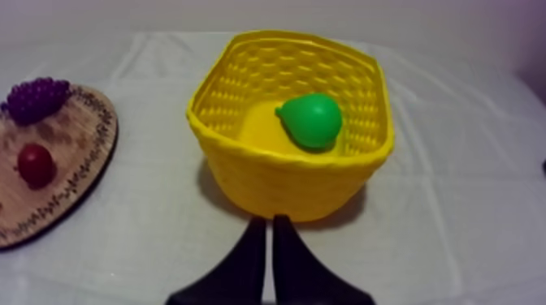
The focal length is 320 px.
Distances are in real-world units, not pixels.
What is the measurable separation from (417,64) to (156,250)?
57.6 cm

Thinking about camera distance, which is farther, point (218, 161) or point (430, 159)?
point (430, 159)

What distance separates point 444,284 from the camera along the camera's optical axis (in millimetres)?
269

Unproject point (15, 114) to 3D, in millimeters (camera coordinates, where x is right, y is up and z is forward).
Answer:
(-394, 58, 343)

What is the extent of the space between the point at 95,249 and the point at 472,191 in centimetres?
44.6

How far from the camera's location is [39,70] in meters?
0.47

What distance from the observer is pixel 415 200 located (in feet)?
1.12

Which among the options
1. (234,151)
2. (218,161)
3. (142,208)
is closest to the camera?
(234,151)

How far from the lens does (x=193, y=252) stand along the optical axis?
27.3 centimetres

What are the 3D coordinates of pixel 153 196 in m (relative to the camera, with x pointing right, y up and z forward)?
(-0.135, -0.045, 0.310)

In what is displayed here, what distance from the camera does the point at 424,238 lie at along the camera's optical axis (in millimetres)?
307

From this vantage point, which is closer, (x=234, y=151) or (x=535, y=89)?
(x=234, y=151)

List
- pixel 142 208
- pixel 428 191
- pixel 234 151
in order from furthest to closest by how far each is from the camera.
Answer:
pixel 428 191
pixel 142 208
pixel 234 151

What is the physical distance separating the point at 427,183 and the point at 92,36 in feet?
2.27

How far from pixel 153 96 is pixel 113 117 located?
76 millimetres

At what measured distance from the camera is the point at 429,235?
0.31m

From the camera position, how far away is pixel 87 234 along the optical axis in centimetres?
26.6

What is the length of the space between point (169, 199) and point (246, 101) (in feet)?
0.54

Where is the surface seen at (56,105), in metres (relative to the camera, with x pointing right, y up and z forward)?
(-0.339, 0.072, 0.383)

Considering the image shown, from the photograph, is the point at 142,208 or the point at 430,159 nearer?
the point at 142,208

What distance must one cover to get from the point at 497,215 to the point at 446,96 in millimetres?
260

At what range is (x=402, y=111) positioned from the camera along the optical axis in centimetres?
46.2

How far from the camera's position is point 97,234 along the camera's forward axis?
26.8cm
